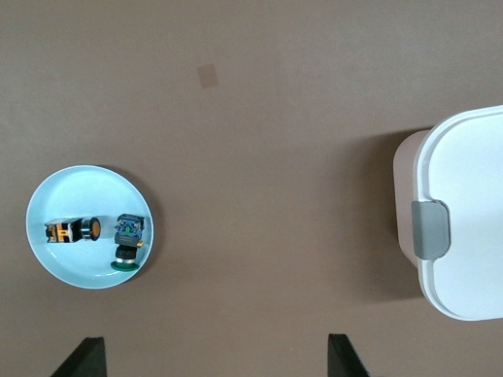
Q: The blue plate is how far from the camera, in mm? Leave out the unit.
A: 568
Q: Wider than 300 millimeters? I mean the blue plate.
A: No.
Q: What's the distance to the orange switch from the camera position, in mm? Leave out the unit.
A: 520
